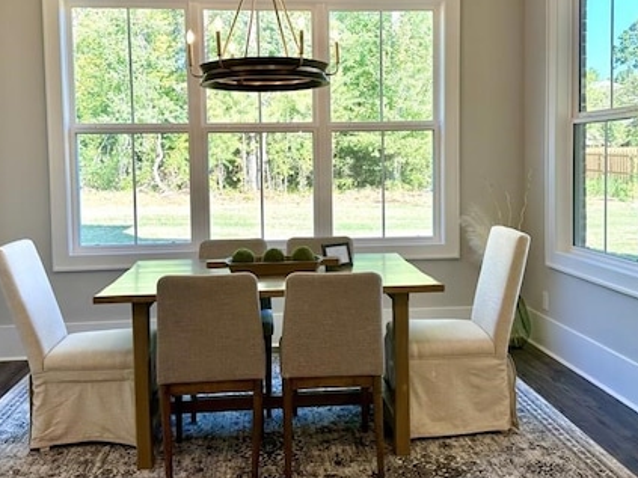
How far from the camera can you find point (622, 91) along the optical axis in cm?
338

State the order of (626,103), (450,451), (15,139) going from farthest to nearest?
(15,139) → (626,103) → (450,451)

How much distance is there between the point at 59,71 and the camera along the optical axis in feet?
13.1

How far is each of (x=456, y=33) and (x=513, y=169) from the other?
106 centimetres

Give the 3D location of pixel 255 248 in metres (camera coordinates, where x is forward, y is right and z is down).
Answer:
(3.59, -0.37, 0.05)

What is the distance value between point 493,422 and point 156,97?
9.68ft

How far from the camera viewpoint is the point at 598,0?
3.58m

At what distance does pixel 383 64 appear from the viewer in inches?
169

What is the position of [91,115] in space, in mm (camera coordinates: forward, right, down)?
(4121, -1575, -857)

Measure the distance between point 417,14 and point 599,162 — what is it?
1.65 meters

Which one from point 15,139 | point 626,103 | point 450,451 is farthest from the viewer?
point 15,139

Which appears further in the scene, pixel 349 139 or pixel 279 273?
pixel 349 139

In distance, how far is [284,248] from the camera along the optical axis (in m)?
4.34

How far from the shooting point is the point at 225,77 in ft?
8.08

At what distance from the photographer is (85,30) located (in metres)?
4.04

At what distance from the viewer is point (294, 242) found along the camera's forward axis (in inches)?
136

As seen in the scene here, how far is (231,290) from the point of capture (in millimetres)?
2387

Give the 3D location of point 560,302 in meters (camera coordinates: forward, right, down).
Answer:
(4.01, 1.57, 0.41)

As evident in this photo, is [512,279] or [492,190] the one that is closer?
[512,279]

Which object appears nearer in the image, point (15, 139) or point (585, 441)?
point (585, 441)

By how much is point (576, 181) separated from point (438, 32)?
1.42 meters

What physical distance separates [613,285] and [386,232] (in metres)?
1.57

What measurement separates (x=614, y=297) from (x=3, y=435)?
3.28 metres
